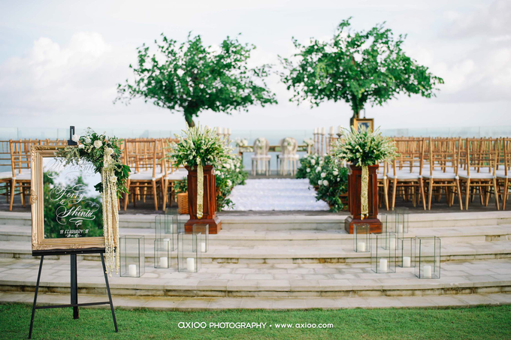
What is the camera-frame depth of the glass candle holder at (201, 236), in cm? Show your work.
Edges: (201, 223), (201, 252)
Actual size across the line of sight: about 36.8 cm
Apparent size = 252 - 223 = 29 px
Focal length: about 430 px
Depth = focal length * actual size / apparent size = 430 * 36.8 / 29 = 545.7 cm
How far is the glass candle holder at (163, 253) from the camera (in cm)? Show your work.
Edges: (162, 238), (162, 268)
Actual size across the line of sight: about 37.3 cm
Apparent size = 268 - 238 = 30 px
Depth = focal length * actual size / apparent size = 430 * 37.3 / 30 = 534.6 cm
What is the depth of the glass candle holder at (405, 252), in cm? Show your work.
Edges: (406, 237), (406, 267)
Actual size across the line of sight: about 37.9 cm
Apparent size = 267 - 237 = 30 px
Depth = focal length * actual size / apparent size = 430 * 37.9 / 30 = 543.2 cm
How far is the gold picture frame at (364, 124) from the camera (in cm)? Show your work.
Edges: (352, 124), (373, 124)
Actual size across the line of sight: about 38.9 cm
Apparent size = 373 - 352 = 21 px
Depth = focal length * actual size / apparent size = 430 * 38.9 / 21 = 796.5 cm
